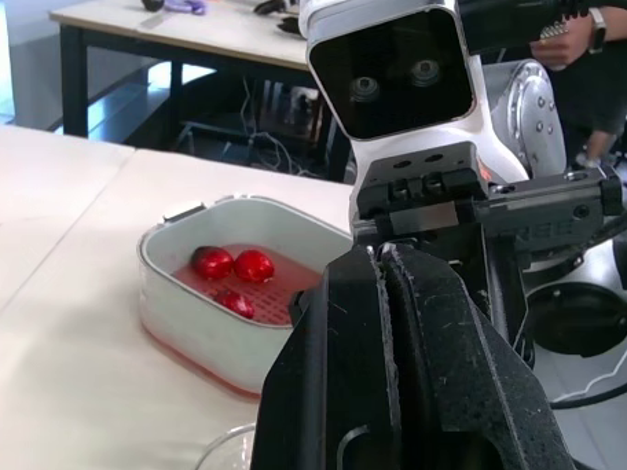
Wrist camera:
white round-cornered basin position in the image: x=197, y=327
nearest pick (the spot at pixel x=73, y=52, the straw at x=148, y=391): not found
greater camera distance (the spot at pixel x=446, y=274, the spot at pixel x=367, y=69): the spot at pixel x=367, y=69
